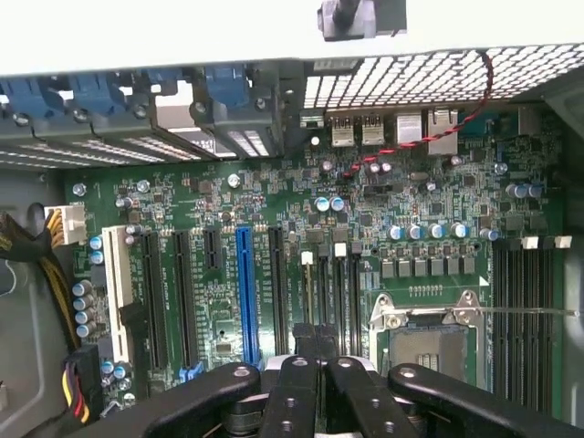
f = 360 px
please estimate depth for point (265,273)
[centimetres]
The depth is 23.6 cm.
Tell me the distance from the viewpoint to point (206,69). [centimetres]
Roughly 10.2 cm.
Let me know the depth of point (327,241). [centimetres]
The camera is 23.1 cm from point (327,241).
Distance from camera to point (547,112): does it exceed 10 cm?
yes
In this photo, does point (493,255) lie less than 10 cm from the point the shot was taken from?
no
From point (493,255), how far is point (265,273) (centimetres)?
Just about 14.9 cm.
